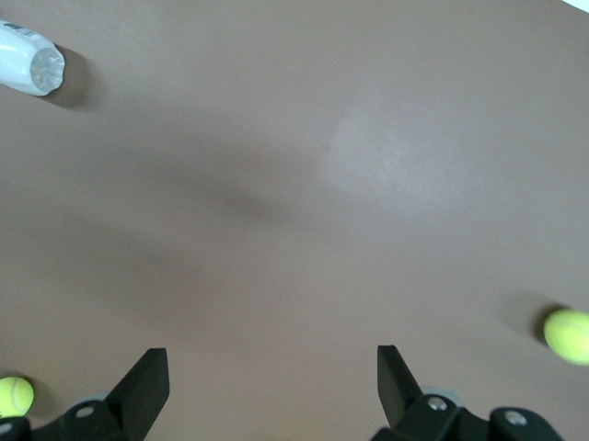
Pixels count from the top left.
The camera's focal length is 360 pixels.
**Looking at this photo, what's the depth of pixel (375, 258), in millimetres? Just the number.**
497

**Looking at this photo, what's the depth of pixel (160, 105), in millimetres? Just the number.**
472

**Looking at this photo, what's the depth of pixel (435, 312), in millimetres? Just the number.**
508

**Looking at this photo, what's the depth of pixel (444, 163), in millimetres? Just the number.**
467

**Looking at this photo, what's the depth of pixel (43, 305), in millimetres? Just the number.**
540

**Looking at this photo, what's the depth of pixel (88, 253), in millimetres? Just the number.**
520

